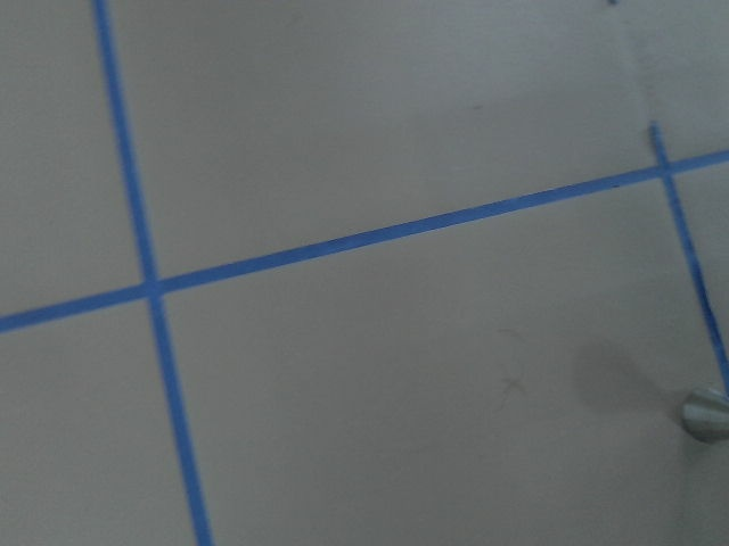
- Is the point at (664, 189) nearer than 30 centimeters to the camera or not? (yes/no)
- no
- Say the depth of the point at (442, 140).
- 40.3 centimeters
- For this image, determine the depth of the point at (582, 496).
- 38.5 centimeters
- How far does the point at (25, 271) lie from the point of view of this shot?
- 34.7 centimeters
- What's the distance to the point at (360, 332) from the camera position?
- 37.5 centimeters
- which of the point at (154, 102) and the point at (624, 54) does the camera see from farther away
- the point at (624, 54)
